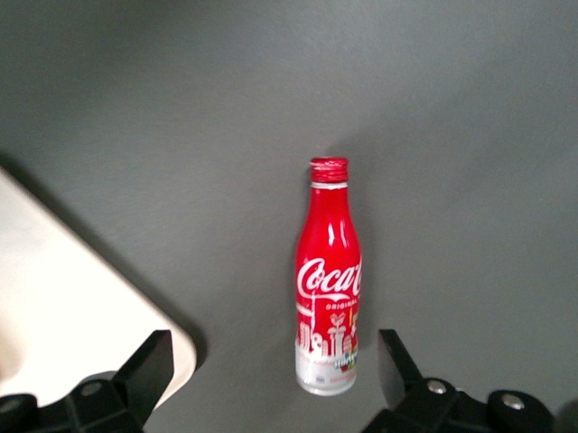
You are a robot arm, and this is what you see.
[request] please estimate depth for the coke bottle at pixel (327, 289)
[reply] 0.250 m.
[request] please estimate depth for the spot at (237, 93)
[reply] 0.268 m.
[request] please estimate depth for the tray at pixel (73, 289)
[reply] 0.300 m.
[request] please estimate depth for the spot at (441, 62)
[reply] 0.265 m.
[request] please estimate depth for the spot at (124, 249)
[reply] 0.294 m.
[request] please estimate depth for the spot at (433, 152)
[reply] 0.281 m.
